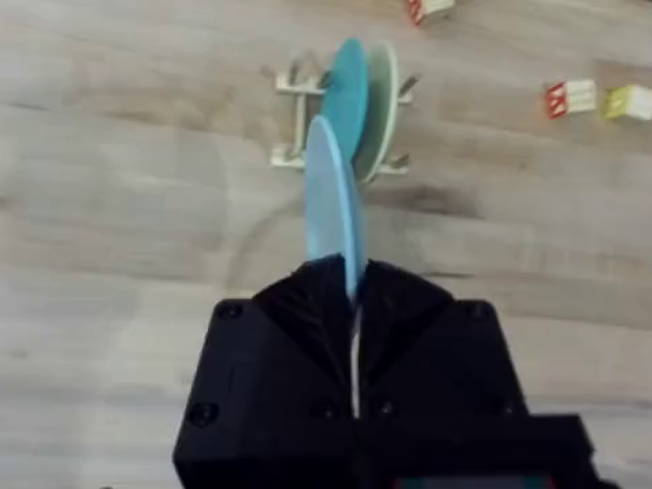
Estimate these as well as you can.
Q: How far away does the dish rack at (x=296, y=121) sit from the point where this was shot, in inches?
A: 17.9 in.
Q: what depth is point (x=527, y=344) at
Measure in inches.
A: 19.5 in.
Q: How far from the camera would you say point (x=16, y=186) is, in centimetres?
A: 43.6 cm.
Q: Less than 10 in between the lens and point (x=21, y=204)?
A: No.
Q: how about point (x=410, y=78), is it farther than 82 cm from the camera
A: No.
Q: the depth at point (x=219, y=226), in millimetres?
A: 457 mm.
